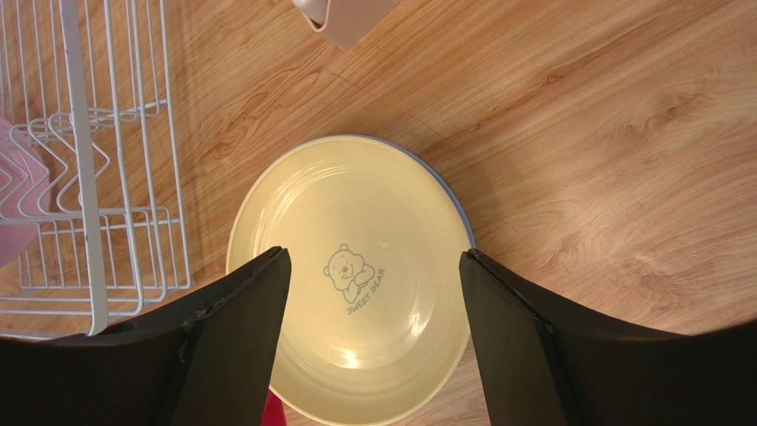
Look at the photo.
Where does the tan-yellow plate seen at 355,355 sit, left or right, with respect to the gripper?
The answer is left.

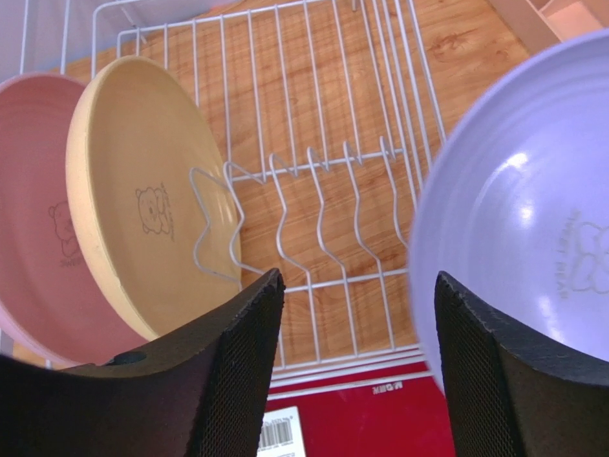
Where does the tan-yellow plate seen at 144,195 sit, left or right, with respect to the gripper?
The answer is left.

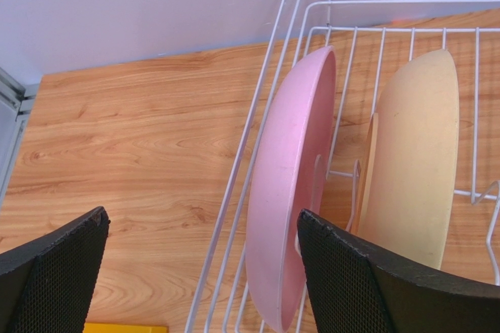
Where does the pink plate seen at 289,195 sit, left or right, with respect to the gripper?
The answer is right.

